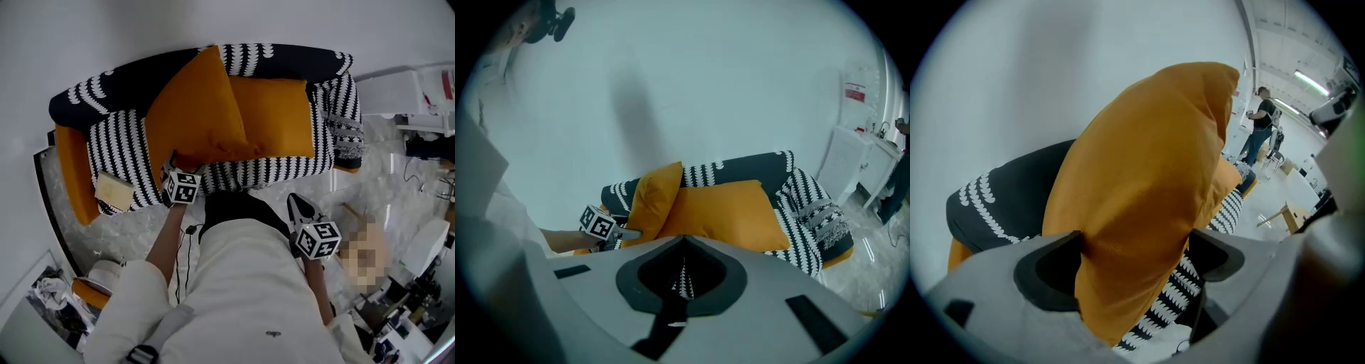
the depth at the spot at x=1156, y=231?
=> The spot at x=1156, y=231 sits about 84 millimeters away.
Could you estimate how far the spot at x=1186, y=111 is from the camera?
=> About 82 millimeters from the camera.
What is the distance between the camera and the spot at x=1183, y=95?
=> Roughly 84 millimeters from the viewpoint.
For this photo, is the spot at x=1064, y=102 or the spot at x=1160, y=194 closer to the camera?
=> The spot at x=1160, y=194, I think.
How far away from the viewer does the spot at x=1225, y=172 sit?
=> 317 millimeters from the camera.
